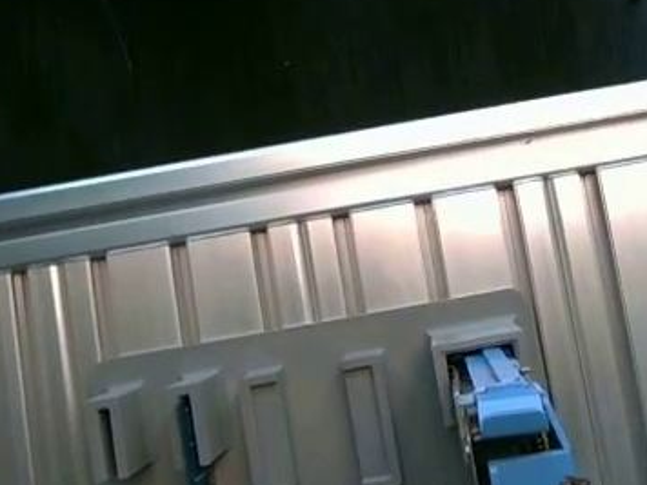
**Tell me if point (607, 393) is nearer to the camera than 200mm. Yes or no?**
No

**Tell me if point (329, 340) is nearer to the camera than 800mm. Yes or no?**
Yes

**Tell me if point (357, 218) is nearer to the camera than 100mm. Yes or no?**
No

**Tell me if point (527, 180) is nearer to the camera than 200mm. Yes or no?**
No

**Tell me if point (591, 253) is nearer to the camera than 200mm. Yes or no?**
No

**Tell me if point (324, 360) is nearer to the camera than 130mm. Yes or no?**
No

